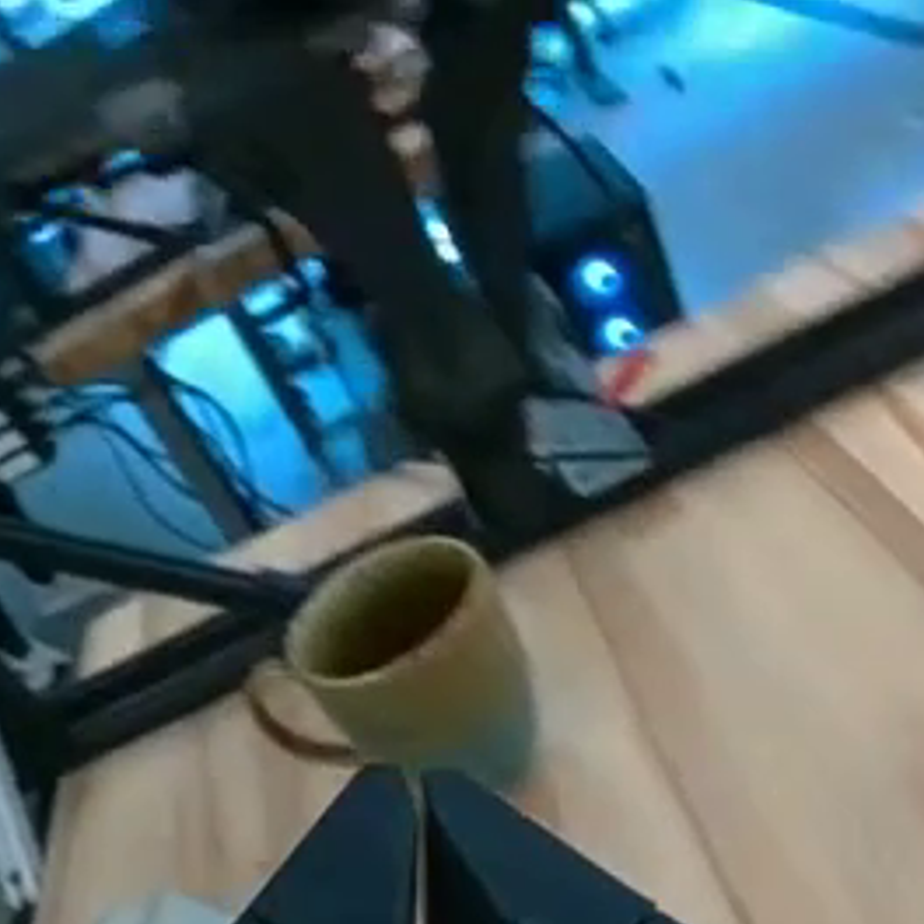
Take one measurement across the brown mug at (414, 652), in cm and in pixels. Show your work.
True size ~ 11.9 cm
Edges: (283, 633), (526, 670)
Size in the image = sqrt((526 - 283)**2 + (670 - 633)**2) = 246 px
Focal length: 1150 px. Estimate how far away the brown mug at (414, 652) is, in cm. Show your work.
Distance from the camera = focal length * true size / size in the image = 1150 * 11.9 / 246 = 55.6 cm
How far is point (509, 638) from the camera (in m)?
0.534
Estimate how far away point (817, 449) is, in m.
0.657
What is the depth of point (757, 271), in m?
2.601
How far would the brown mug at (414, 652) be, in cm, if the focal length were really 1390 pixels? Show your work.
Distance from the camera = focal length * true size / size in the image = 1390 * 11.9 / 246 = 67.2 cm
